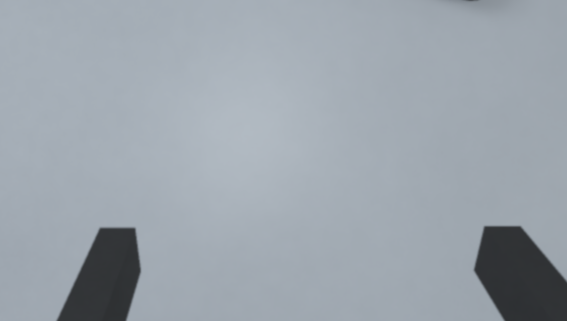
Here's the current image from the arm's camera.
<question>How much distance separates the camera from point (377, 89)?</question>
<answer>The depth of point (377, 89) is 186 mm.</answer>
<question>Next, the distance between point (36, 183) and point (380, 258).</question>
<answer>The Euclidean distance from point (36, 183) to point (380, 258) measures 123 mm.</answer>
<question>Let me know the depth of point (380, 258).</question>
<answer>Point (380, 258) sits 179 mm from the camera.</answer>
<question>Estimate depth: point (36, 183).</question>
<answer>The range from the camera to point (36, 183) is 162 mm.</answer>
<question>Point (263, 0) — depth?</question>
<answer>From where the picture was taken, point (263, 0) is about 182 mm away.</answer>
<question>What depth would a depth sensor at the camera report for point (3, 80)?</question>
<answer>Point (3, 80) has a depth from the camera of 164 mm.</answer>
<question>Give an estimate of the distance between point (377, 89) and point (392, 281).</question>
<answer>distance from point (377, 89) to point (392, 281) is roughly 70 mm</answer>
